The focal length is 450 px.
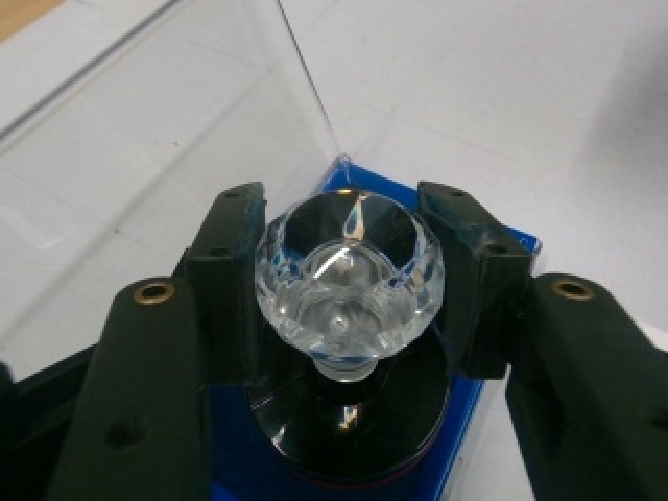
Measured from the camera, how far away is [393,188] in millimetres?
183

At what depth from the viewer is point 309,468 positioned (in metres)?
0.116

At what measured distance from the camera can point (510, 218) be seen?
0.194m

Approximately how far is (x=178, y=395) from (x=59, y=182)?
0.614 ft

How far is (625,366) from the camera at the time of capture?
6.2 cm

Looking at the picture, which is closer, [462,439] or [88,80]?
[462,439]

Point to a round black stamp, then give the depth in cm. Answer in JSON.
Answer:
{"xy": [349, 424], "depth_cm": 11.2}

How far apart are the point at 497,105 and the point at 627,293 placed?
10.9cm

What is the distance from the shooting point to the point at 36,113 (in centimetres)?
22.5

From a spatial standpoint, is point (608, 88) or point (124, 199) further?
point (608, 88)

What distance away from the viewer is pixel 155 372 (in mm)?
60

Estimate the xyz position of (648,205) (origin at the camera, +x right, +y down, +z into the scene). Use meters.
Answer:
(0.136, -0.019, 0.199)

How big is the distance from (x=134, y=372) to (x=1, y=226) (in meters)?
0.177

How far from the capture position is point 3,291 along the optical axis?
173 mm

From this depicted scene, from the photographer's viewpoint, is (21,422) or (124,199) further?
(124,199)

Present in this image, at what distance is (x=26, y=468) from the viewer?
61 mm

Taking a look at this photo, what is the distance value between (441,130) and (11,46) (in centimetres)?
24.8

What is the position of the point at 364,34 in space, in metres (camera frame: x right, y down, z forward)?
(0.017, -0.125, 0.262)
